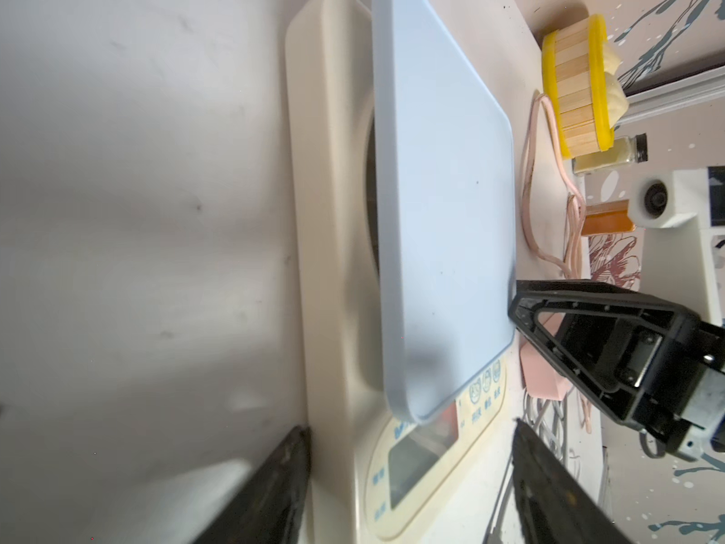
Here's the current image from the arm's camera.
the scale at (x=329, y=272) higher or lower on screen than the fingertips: Higher
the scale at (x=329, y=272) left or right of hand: Left
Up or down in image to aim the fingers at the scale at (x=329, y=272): Up
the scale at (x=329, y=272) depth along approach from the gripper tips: 1.4 centimeters
